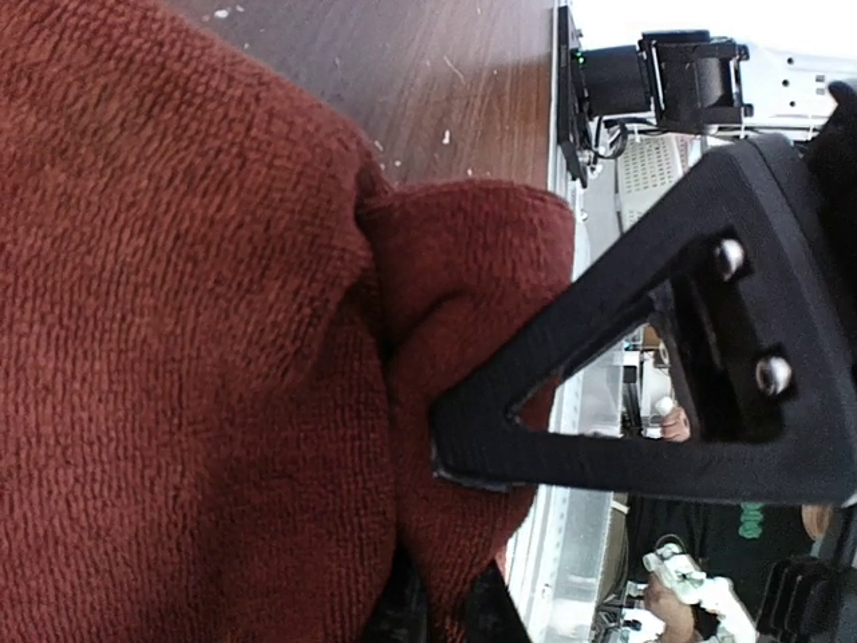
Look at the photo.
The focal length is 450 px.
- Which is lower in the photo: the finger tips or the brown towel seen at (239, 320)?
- The finger tips.
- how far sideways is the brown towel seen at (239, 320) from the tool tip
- Left by 34 millimetres.
